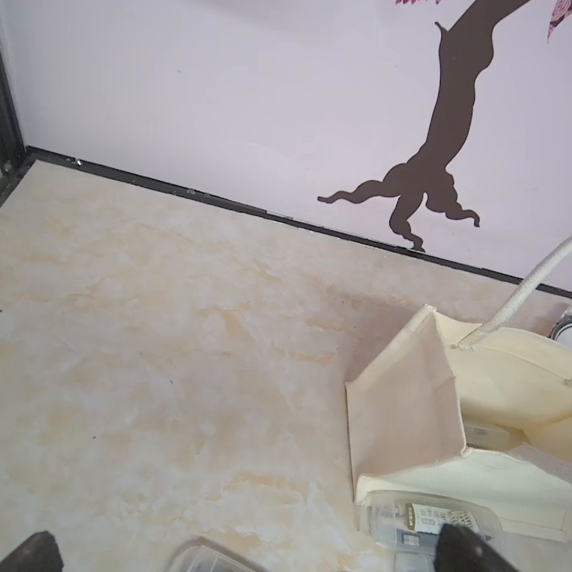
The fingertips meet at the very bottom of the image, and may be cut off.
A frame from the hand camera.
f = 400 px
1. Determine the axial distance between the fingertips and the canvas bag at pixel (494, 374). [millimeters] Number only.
276
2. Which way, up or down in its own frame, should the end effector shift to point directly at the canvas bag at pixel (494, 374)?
down
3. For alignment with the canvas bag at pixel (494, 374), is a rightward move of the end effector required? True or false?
true
